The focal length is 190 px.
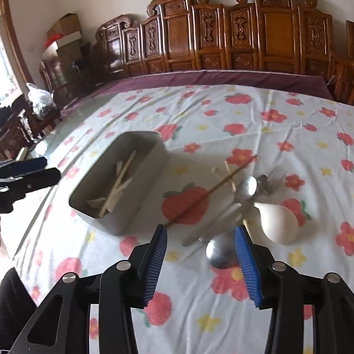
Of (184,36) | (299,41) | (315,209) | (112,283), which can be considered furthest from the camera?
(184,36)

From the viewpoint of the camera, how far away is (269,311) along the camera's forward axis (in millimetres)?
161

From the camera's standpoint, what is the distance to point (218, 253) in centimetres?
22.3

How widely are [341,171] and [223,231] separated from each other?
0.836ft

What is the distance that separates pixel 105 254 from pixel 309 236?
1.027ft

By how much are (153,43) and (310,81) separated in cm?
116.9

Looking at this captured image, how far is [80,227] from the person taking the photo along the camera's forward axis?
0.326m

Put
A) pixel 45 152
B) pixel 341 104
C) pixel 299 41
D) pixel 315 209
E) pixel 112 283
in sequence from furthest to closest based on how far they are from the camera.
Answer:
pixel 299 41, pixel 45 152, pixel 341 104, pixel 315 209, pixel 112 283

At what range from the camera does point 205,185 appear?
318 mm

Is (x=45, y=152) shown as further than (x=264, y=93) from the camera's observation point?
Yes

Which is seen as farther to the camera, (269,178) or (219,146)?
(219,146)

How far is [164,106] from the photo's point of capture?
0.577 metres

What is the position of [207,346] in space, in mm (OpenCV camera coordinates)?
(28, 197, 152)

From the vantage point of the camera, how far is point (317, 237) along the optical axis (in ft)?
0.655

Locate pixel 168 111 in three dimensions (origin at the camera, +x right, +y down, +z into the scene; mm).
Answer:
(-30, -197, 545)

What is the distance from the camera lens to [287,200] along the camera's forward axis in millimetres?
255

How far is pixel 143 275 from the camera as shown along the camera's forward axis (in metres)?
0.075

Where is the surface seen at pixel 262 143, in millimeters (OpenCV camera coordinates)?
(173, -70, 353)

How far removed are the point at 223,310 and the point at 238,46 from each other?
4.289 feet

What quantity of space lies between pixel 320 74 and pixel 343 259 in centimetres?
114.3

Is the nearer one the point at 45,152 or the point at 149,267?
the point at 149,267

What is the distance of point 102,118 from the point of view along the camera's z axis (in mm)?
664

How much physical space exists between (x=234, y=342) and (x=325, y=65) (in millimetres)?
1310
